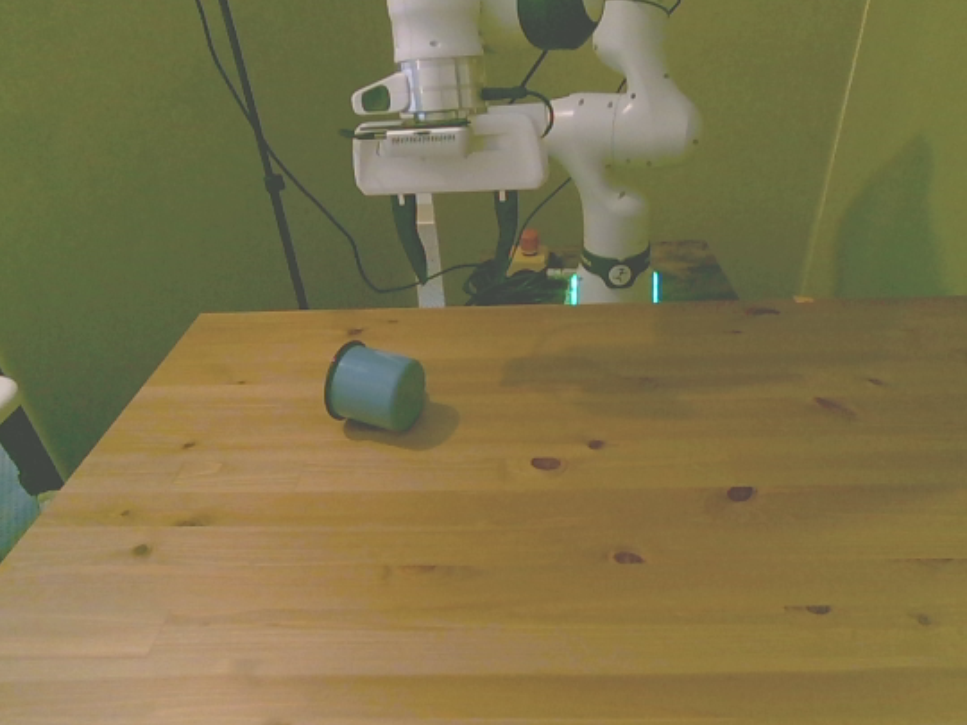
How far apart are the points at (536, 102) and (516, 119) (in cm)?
2.6
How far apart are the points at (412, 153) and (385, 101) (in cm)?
5.6
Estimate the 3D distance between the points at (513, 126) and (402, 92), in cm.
10.9
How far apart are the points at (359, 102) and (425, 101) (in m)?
0.074
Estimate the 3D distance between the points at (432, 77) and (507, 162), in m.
0.104
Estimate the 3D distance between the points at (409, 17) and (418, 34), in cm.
1.6
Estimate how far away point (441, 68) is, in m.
0.644
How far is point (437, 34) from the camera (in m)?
0.636
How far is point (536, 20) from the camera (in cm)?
66.1
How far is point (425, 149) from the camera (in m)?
0.704
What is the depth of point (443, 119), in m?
0.673
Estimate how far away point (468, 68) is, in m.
0.654
